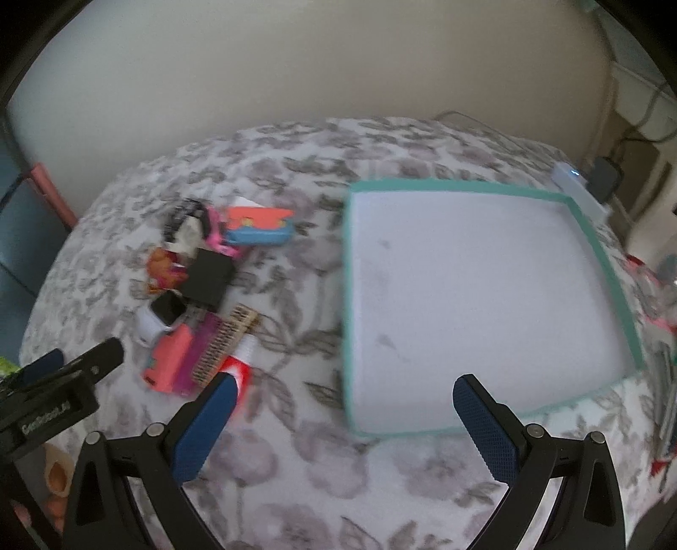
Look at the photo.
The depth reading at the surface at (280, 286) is 24 cm.
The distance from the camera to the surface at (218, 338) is 20 cm.
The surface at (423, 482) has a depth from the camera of 14 cm.
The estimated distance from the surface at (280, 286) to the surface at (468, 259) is 18 cm.
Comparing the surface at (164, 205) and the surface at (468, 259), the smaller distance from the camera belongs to the surface at (468, 259).
